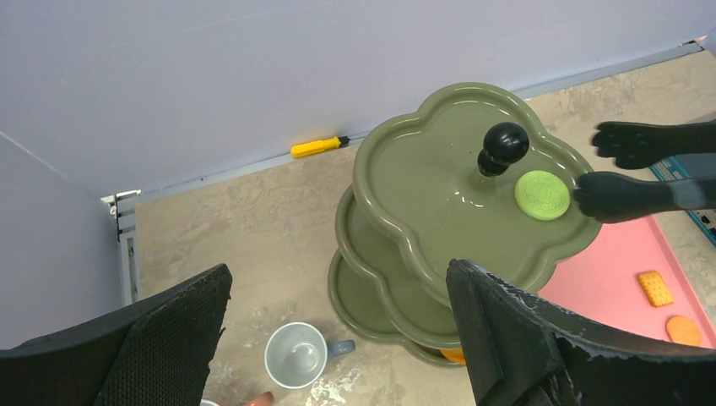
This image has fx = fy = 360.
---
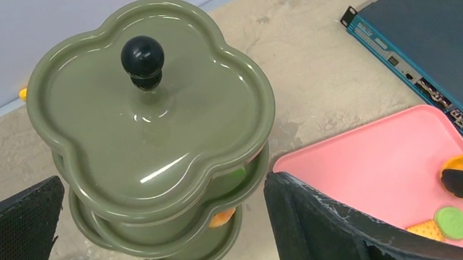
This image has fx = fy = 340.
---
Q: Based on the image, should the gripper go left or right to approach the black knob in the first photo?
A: Right.
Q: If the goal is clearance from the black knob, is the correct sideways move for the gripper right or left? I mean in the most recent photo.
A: Right.
